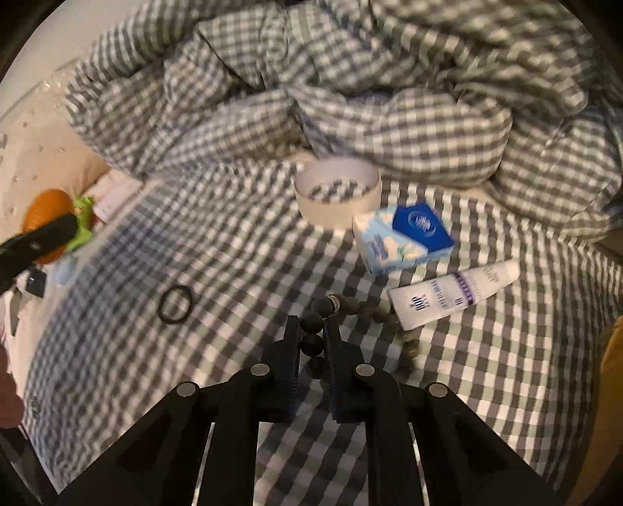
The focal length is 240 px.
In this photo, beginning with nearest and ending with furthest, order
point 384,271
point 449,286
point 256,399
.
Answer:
point 256,399 < point 449,286 < point 384,271

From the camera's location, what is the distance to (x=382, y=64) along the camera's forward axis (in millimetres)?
174

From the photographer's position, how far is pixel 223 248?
224 mm

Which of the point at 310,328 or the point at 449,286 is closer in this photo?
the point at 310,328

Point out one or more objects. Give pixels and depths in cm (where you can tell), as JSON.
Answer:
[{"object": "bed", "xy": [234, 253], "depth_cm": 21.7}, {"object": "tube", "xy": [452, 296], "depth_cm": 14.6}, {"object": "bracelet", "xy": [364, 311]}]

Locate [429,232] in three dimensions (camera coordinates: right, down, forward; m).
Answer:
(0.093, -0.023, 0.173)

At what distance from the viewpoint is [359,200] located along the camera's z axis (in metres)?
0.19

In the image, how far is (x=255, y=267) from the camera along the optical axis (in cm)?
20.1

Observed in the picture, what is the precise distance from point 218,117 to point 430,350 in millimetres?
358

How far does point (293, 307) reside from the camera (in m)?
0.17

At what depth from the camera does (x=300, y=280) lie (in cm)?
18.6

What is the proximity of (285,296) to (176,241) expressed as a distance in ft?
0.51

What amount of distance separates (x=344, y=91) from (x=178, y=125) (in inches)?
9.65

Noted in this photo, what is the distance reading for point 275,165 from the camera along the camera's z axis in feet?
0.89

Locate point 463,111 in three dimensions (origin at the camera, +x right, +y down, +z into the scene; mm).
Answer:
(151, -149, 169)

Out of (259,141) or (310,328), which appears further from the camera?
(259,141)

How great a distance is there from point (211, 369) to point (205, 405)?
0.10m

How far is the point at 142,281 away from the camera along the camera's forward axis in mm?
209
